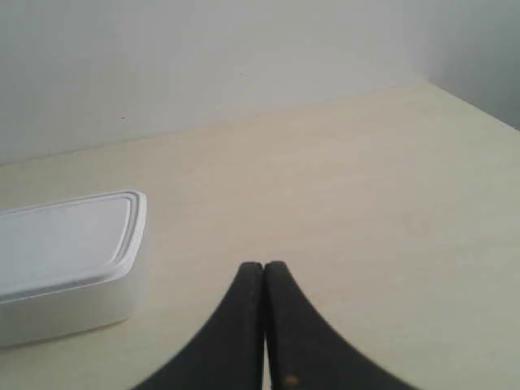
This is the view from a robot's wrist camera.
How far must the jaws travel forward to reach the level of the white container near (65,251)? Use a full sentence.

Measured along the approach axis, the fingertips are short of the white container near (65,251) by 208 mm.

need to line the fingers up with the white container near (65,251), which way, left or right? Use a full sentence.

The lateral correction needed for the white container near (65,251) is to the left.

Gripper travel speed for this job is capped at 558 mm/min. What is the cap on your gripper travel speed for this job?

558 mm/min

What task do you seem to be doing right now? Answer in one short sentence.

No clear task is under way; my dark gripper is simply over a mostly bare surface.

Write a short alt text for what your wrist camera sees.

Dark gripper above a pale, mostly empty tabletop

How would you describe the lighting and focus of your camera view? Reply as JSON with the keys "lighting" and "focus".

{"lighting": "soft and even", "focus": "slightly soft"}

